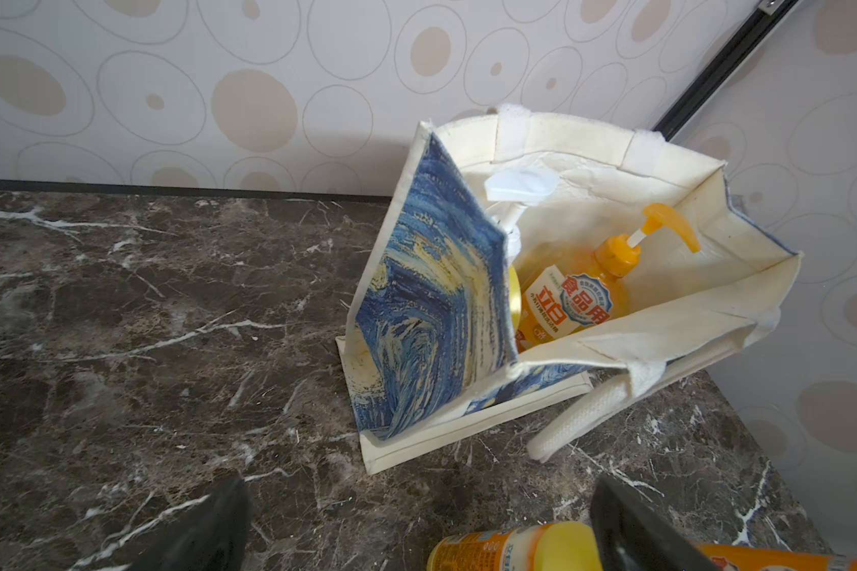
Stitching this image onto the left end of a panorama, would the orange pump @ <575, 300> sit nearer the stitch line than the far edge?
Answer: Yes.
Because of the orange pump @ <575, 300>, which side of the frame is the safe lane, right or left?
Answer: Left.
